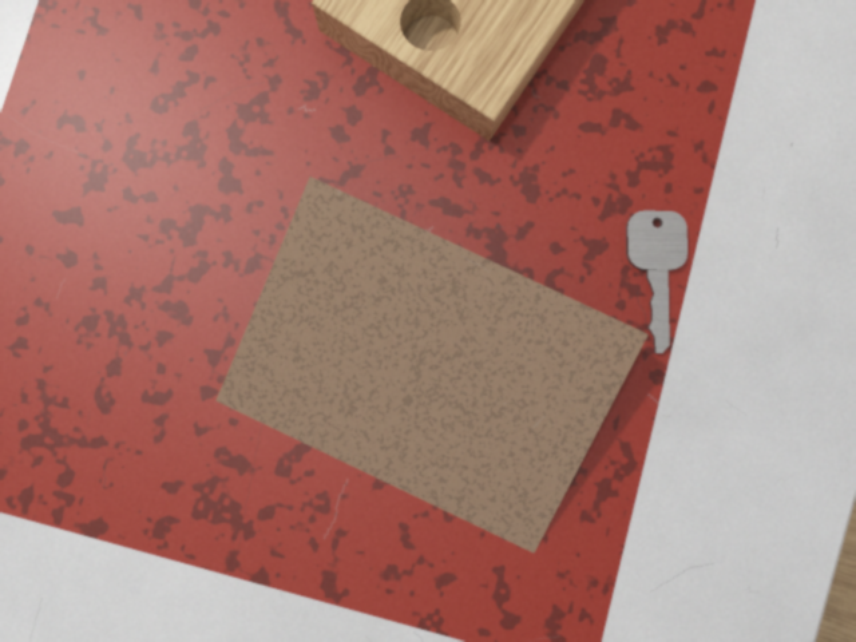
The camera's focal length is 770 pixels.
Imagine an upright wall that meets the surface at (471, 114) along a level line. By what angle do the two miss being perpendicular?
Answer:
89 deg.
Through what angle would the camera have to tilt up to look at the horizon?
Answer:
84 deg.
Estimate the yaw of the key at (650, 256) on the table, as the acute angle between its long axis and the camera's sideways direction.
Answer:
89 deg.
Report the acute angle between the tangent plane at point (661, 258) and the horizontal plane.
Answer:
0 deg.
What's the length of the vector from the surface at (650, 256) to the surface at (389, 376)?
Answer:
108mm.
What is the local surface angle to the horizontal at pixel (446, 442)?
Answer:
15 deg.
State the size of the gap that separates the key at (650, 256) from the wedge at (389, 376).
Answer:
7mm.
